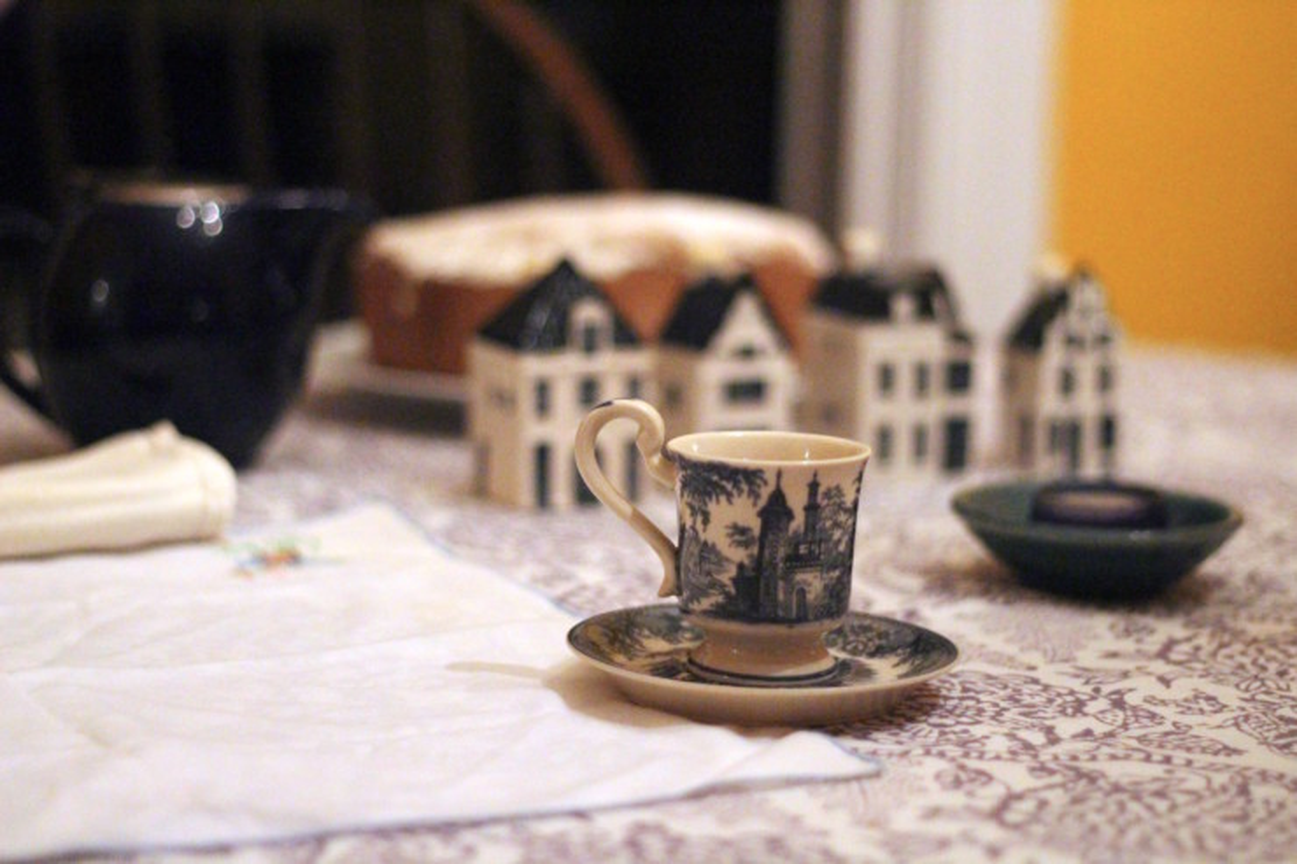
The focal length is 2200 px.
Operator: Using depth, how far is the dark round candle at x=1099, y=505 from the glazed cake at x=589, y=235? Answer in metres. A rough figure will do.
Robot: 0.39 m
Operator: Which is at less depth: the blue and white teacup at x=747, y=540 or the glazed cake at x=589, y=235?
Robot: the blue and white teacup
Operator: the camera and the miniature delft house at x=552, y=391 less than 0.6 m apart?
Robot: no
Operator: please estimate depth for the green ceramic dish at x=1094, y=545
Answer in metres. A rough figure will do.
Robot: 0.71 m
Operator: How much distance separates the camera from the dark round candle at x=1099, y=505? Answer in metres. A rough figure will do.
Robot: 0.74 m
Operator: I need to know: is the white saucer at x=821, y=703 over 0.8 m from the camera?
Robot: no
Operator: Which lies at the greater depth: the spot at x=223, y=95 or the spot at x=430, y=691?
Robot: the spot at x=223, y=95
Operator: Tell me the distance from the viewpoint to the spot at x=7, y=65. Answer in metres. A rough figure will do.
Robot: 1.28 m
